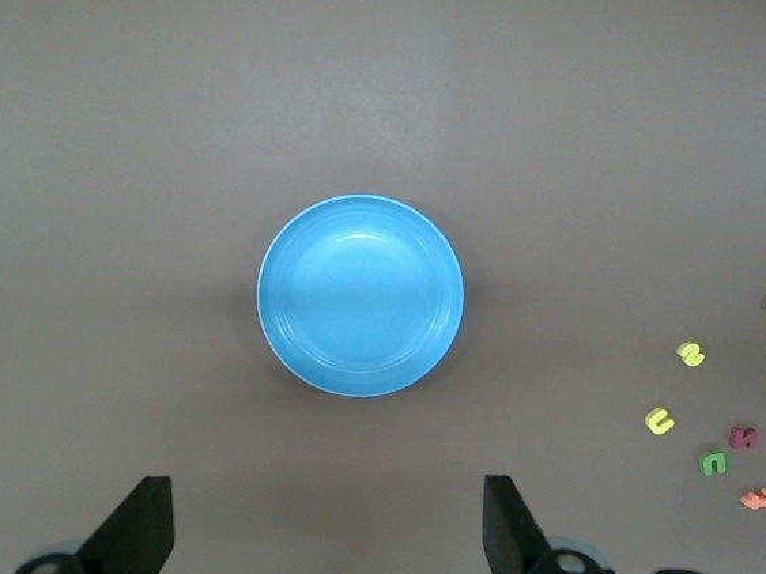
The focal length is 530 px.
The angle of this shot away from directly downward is 11 deg.
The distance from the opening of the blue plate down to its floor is 2.0 cm.
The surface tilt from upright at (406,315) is 87 deg.
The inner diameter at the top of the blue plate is 18.5 cm.
